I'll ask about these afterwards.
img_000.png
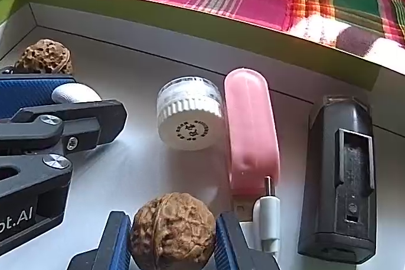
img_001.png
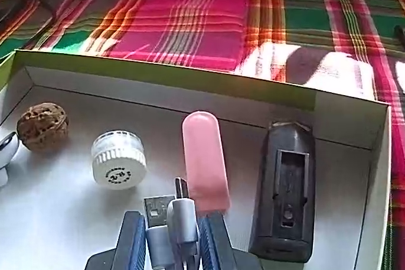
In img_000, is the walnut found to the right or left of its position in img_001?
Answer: Right
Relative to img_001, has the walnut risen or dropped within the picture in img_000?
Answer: Dropped
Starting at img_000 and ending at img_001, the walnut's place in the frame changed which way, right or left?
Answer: Left
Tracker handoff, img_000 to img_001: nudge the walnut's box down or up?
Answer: Up
